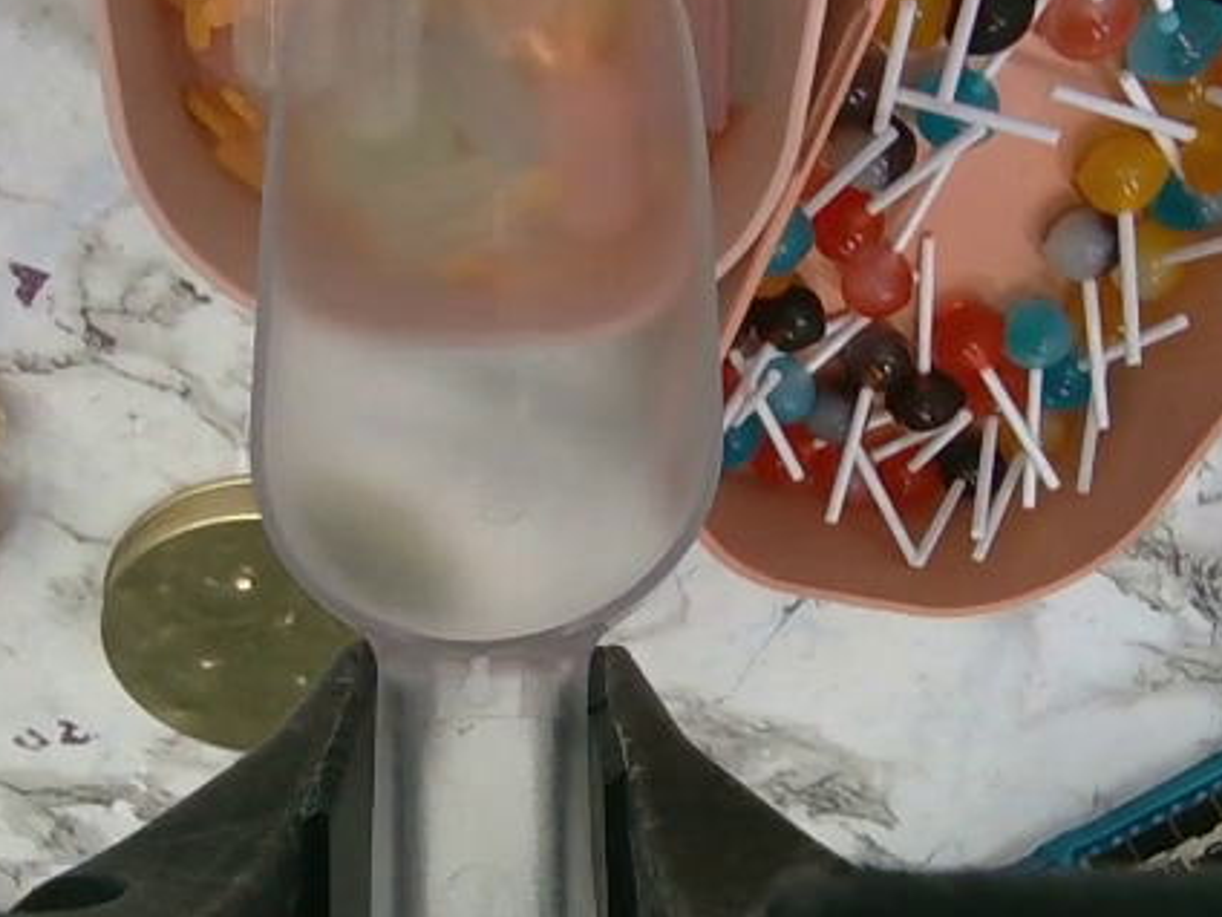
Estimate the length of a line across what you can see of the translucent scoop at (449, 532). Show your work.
Actual size: about 5.0 cm
Edges: (272, 532), (696, 532)
Apparent size = 696 - 272 = 424 px
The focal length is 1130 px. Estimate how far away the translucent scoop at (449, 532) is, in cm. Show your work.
Depth = focal length * actual size / apparent size = 1130 * 5.0 / 424 = 13.3 cm
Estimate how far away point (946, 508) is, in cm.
24.4
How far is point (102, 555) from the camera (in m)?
0.266
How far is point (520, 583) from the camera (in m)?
0.126
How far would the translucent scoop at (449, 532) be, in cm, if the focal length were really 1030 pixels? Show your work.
Depth = focal length * actual size / apparent size = 1030 * 5.0 / 424 = 12.1 cm
